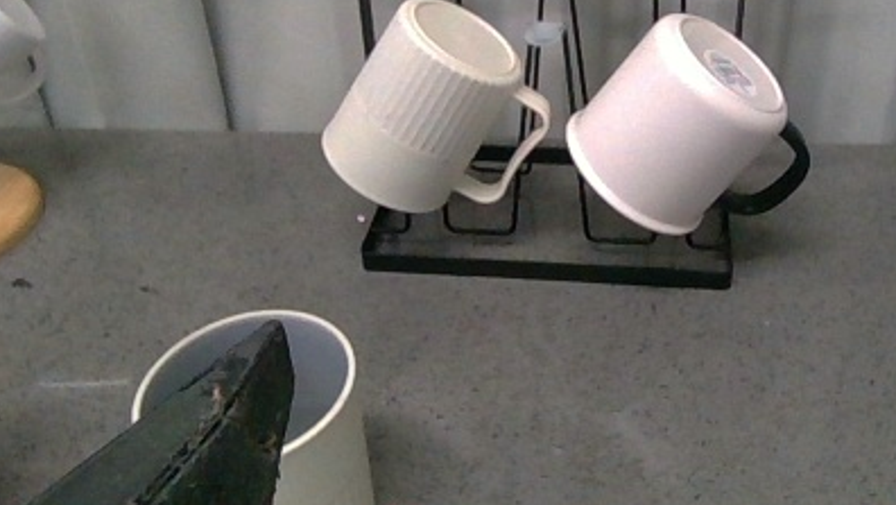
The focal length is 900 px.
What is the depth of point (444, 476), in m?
0.42
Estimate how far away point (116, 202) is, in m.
0.61
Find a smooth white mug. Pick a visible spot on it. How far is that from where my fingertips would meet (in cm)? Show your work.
Where the fingertips would meet: pixel (642, 344), depth ≈ 10.0 cm
Smooth white mug: pixel (693, 103), depth ≈ 44.6 cm
Ahead = object depth − fingertip depth = 44.6 − 10.0 = 34.6 cm
Right of the fingertips ≈ 5.2 cm
Down from the fingertips ≈ -4.2 cm
Straight-line distance = √(ahead² + right² + down²) = √(34.6² + 5.2² + (-4.2)²) = 35.2 cm
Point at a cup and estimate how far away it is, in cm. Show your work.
Pixel: (437, 80)
Opposite edges: (387, 205), (495, 32)
Apparent size = √((495 − 387)² + (205 − 32)²) = 204 px
True size ≈ 11.4 cm
Depth = focal length × true size / apparent size = 900 × 11.4 / 204 = 50.3 cm
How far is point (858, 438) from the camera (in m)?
0.44
